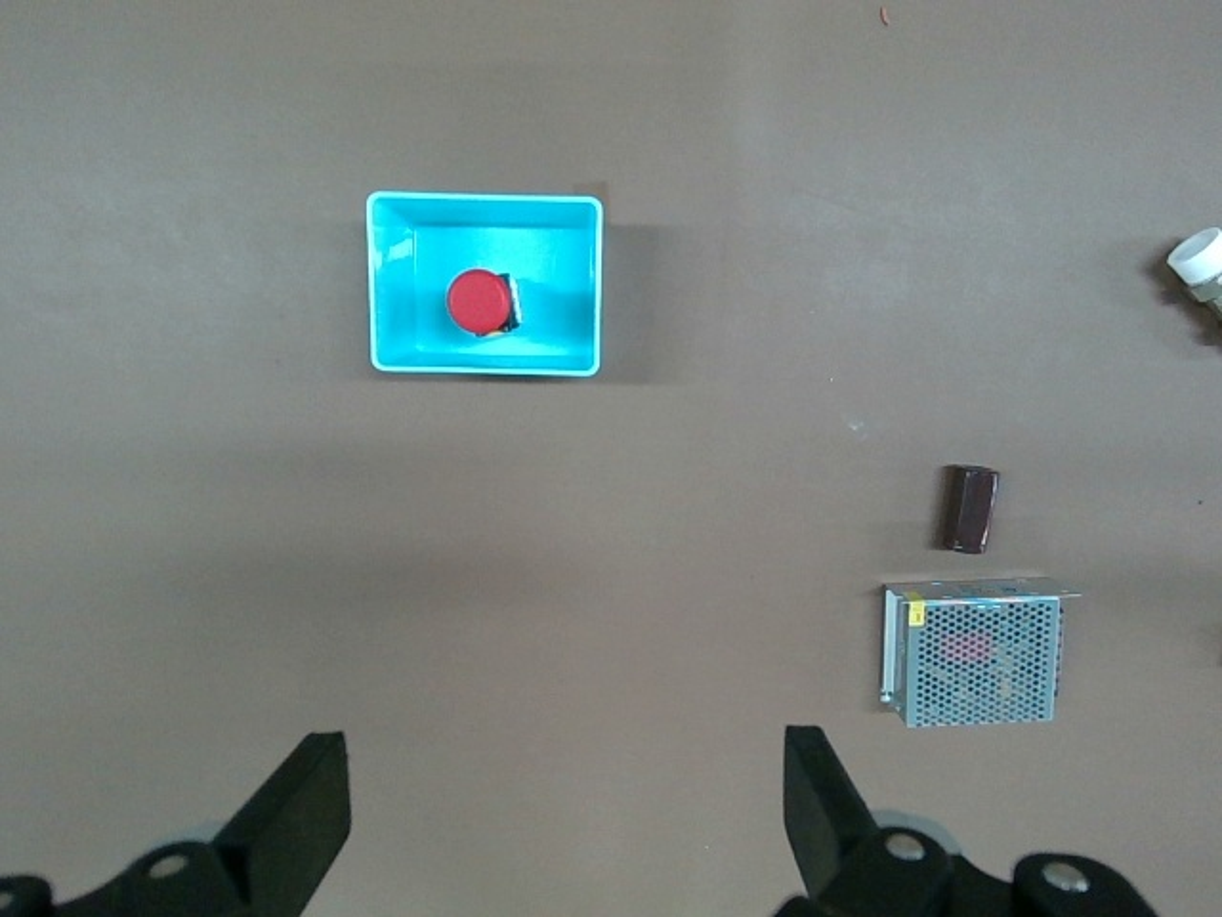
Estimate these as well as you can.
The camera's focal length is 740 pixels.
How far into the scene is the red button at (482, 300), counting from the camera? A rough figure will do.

18 in

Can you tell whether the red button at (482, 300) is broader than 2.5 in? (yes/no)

no

